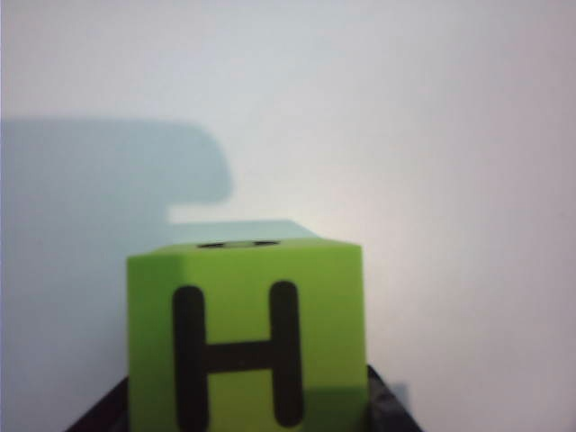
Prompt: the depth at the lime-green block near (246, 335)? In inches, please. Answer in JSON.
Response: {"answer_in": 3}

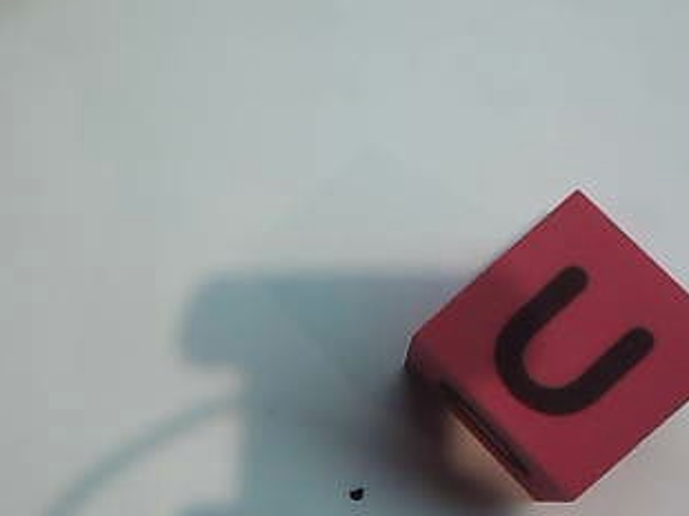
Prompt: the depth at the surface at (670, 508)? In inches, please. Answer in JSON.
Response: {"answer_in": 11}

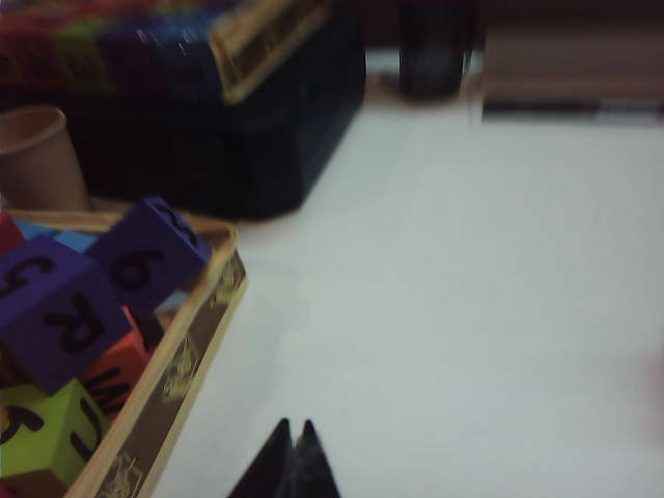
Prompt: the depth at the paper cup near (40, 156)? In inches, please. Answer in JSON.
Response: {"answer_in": 15}

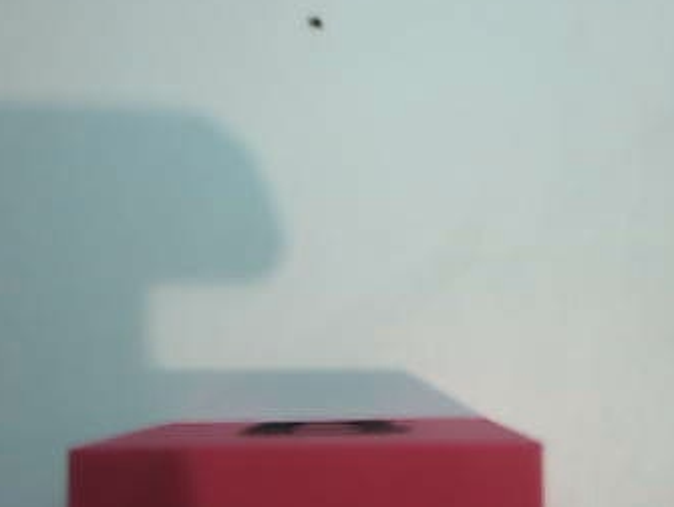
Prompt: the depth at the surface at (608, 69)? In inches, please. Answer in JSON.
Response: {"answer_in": 6}

